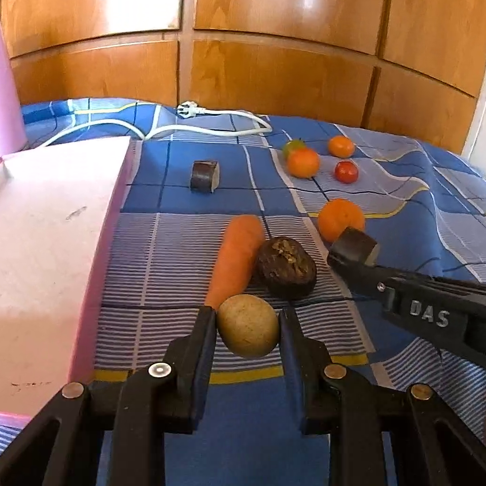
- width of the dark wrinkled fruit seen at (286, 267) more than 7 centimeters? Reply YES or NO.
- NO.
- In the camera's frame, what displacement brings the carrot seen at (235, 257) to where the tan round fruit seen at (248, 325) is? Give left/right, up/down and forward/back. Round it.
- Right by 1 centimeter, then down by 2 centimeters, then back by 7 centimeters.
- If the gripper picked up the tan round fruit seen at (248, 325), would it bring it closer to the camera or farther from the camera to place it at the dark wrinkled fruit seen at (286, 267)?
- Farther.
